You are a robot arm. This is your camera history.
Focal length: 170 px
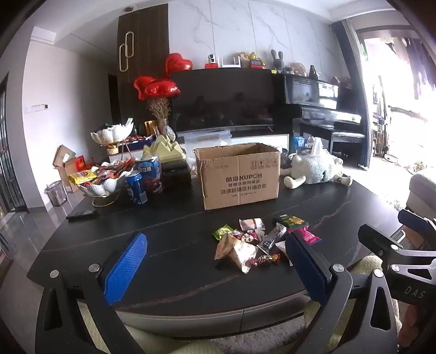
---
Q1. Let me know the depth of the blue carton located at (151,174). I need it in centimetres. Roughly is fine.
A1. About 56 centimeters

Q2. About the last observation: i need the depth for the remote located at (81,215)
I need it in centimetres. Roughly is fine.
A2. About 47 centimeters

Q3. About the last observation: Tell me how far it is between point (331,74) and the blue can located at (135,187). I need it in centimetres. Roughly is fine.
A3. About 292 centimeters

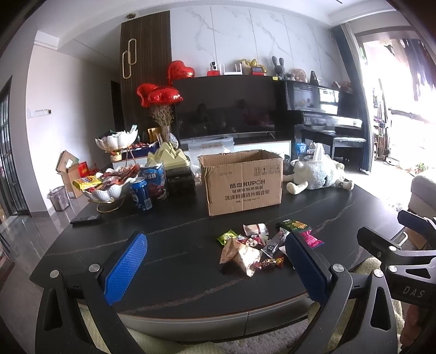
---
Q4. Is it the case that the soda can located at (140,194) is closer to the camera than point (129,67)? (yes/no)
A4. Yes

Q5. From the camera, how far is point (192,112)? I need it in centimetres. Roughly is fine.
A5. About 172 centimeters

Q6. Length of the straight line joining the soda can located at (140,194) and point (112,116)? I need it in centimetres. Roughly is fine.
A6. About 379 centimeters

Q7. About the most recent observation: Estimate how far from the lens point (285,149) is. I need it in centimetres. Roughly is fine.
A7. About 170 centimeters

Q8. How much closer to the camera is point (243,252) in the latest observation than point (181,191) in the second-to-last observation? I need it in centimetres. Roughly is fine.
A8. 30 centimeters

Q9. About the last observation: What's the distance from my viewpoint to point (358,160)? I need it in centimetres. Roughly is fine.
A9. About 173 centimeters

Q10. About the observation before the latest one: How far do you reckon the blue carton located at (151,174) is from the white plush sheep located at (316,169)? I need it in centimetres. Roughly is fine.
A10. About 60 centimeters

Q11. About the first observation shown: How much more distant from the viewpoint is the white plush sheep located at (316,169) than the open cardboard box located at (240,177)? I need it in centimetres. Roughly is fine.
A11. About 9 centimeters

